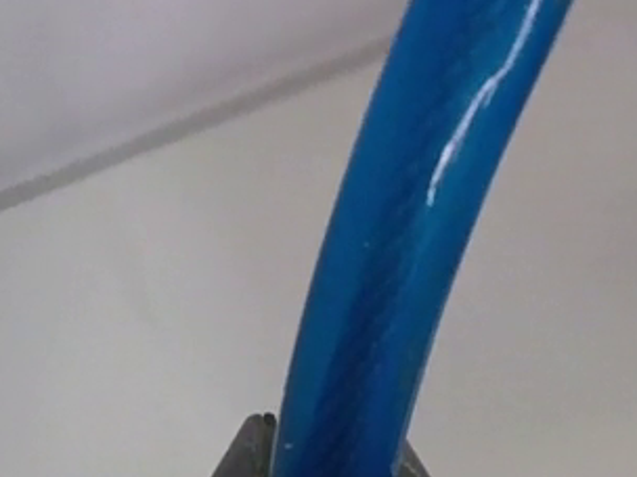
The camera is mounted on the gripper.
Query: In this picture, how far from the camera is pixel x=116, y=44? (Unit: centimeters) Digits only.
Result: 69.4
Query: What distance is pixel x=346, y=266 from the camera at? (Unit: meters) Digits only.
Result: 0.080
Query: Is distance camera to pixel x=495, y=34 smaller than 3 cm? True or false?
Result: false
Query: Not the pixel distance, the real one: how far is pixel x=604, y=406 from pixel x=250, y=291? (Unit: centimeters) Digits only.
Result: 26.4
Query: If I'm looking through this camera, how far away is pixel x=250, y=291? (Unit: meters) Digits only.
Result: 0.670
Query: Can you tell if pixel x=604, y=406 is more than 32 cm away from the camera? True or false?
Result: true
